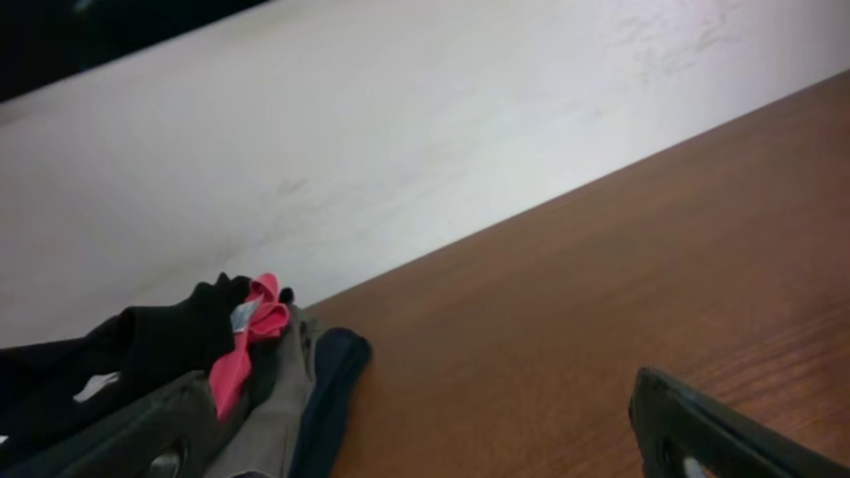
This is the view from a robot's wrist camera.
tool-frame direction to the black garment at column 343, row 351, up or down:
Down.
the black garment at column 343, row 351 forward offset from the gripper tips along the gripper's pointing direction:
11 inches.
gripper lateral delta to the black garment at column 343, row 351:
Left: 3 inches.
